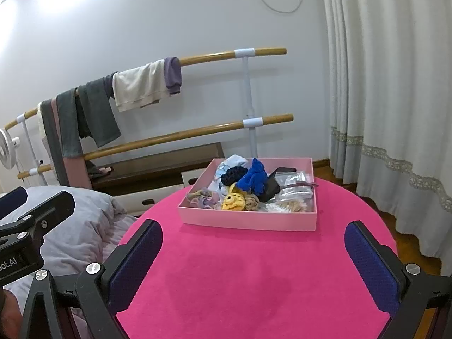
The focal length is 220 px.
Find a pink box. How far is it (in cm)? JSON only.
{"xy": [216, 218], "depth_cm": 42.3}
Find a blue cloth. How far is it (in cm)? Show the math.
Position in the image: (253, 182)
Edges: (246, 192), (264, 167)
Apparent size = sqrt((264 - 246)^2 + (192 - 167)^2) = 31 px
Actual size ≈ 7.1 cm
Distance = focal length * actual size / apparent size = 220 * 7.1 / 31 = 50.4 cm
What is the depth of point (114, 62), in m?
1.266
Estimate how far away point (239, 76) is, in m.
1.573
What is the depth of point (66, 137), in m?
1.098
